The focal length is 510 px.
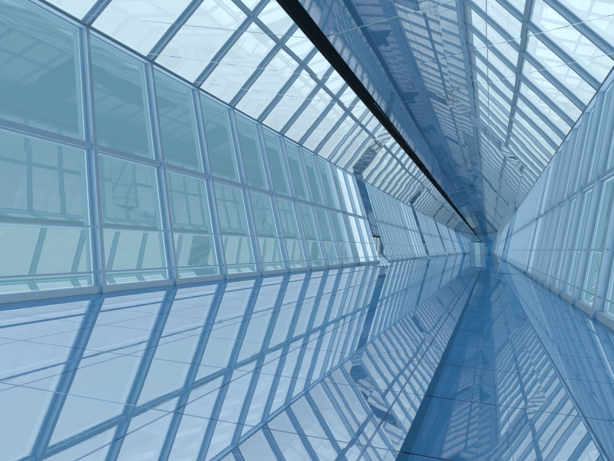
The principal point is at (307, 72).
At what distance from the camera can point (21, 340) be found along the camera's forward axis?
4.07 meters

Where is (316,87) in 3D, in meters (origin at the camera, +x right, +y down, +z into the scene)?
(0.18, 0.30, 9.91)

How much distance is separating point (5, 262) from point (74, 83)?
16.7 meters

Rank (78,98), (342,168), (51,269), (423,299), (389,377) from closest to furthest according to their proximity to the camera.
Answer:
1. (389,377)
2. (423,299)
3. (342,168)
4. (51,269)
5. (78,98)

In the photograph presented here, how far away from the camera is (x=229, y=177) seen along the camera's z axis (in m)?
36.8

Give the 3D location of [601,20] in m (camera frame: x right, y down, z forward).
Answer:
(4.59, -0.81, 7.92)

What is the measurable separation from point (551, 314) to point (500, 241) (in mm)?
33637

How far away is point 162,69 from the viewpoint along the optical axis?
11.6 m

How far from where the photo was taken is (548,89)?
437 inches

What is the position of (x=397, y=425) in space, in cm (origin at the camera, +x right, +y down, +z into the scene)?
(45, 176, 253)

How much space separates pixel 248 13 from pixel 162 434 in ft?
16.5

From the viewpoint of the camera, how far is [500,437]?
7.98 feet

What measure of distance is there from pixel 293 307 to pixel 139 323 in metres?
2.41

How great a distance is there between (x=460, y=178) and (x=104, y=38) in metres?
17.0

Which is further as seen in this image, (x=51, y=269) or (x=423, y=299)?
(x=51, y=269)

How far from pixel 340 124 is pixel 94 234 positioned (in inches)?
273

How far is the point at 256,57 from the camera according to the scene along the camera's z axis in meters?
8.80

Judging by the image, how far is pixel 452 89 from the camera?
10097 millimetres

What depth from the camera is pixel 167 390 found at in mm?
2938

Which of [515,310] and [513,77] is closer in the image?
[515,310]

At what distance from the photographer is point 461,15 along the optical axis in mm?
7042

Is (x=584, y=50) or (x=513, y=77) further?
(x=513, y=77)

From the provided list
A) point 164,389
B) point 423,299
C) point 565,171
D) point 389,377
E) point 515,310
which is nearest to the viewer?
point 164,389
